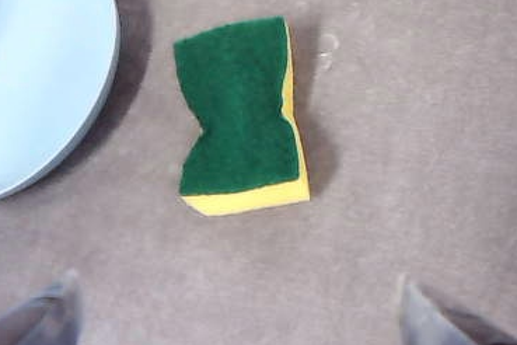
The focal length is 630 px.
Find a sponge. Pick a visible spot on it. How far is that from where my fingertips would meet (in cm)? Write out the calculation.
Where the fingertips would meet: pixel (241, 292), depth ≈ 13.4 cm
Sponge: pixel (245, 164), depth ≈ 32.6 cm
Ahead = object depth - fingertip depth = 32.6 - 13.4 = 19.2 cm
Right of the fingertips ≈ 0.2 cm
Down from the fingertips ≈ -2.9 cm
Distance = sqrt(ahead^2 + right^2 + down^2) = sqrt(19.2^2 + 0.2^2 + (-2.9)^2) = 19.4 cm
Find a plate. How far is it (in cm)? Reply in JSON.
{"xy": [17, 21], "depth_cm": 45.3}
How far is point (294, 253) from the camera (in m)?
0.336
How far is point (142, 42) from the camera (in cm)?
41.7
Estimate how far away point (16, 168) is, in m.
0.408
